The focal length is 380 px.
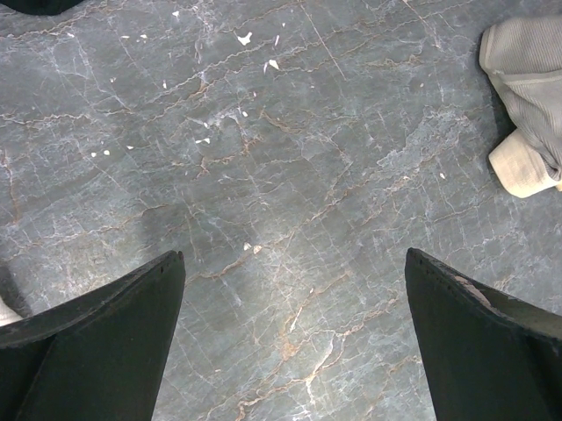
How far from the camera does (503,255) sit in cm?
31.6

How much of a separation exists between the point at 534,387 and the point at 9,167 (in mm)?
258

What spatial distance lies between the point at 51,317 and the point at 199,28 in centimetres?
21.9

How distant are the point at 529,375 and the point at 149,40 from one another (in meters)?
0.258

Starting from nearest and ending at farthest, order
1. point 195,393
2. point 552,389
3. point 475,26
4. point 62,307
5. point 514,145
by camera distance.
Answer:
point 552,389 < point 62,307 < point 195,393 < point 514,145 < point 475,26

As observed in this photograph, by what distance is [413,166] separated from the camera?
0.963 feet

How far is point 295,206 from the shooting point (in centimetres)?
26.6

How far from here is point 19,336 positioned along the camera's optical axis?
7.3 centimetres

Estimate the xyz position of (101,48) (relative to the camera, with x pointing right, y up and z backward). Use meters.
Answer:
(-0.109, 0.099, -0.235)

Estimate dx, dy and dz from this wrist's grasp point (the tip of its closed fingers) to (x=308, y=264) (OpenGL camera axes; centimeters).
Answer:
(1.5, -1.9, -11.8)

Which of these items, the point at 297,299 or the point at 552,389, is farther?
the point at 297,299

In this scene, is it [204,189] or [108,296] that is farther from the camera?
[204,189]

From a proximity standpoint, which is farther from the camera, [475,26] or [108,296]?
[475,26]

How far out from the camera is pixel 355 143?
0.919 ft

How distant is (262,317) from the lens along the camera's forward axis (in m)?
0.256

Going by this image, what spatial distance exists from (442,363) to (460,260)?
220mm

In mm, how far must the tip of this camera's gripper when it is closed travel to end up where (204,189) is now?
118

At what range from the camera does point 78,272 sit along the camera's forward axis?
22.7 cm

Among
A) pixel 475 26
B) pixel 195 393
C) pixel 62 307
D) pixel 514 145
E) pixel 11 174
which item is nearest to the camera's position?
pixel 62 307

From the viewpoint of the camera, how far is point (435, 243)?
29.7 centimetres

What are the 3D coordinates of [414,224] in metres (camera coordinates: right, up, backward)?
(0.104, -0.011, -0.292)

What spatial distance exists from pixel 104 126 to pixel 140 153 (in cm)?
2.5

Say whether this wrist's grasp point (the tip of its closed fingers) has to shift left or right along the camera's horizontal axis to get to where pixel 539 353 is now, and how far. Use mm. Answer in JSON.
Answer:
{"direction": "right", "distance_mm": 40}

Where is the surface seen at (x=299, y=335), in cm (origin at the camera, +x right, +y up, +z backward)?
(1.3, -8.7, -26.3)

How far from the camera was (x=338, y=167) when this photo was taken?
27.6 cm

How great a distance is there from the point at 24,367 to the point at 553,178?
32.0cm

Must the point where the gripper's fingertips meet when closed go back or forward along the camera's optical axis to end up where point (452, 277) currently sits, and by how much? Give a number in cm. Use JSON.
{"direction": "back", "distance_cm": 4.2}
